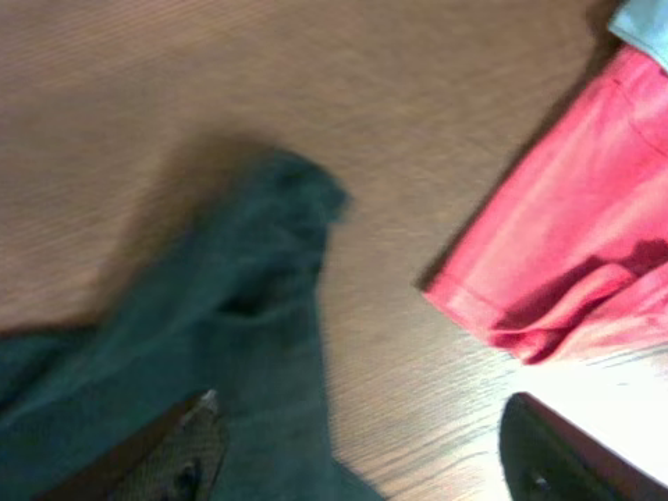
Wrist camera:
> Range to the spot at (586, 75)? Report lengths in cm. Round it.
Maybe 25 cm.
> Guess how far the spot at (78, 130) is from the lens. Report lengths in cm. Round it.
24 cm or so.
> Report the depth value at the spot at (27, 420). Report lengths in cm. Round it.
Around 24 cm.
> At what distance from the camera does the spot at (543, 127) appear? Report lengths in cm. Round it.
Somewhere near 25 cm.
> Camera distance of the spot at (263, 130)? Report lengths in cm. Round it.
I'd say 24 cm.
